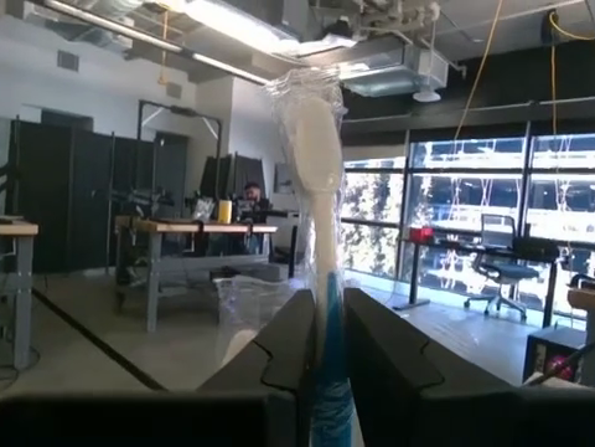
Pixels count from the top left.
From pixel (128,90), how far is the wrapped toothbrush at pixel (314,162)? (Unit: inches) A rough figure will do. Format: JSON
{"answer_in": 204}
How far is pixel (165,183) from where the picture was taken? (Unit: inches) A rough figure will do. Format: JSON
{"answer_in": 172}
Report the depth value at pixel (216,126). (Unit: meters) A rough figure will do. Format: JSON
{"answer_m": 4.63}
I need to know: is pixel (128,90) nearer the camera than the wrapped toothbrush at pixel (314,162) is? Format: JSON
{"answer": false}
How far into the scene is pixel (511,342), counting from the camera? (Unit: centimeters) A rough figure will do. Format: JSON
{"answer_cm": 329}
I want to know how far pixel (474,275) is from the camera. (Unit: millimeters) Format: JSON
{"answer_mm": 4097}
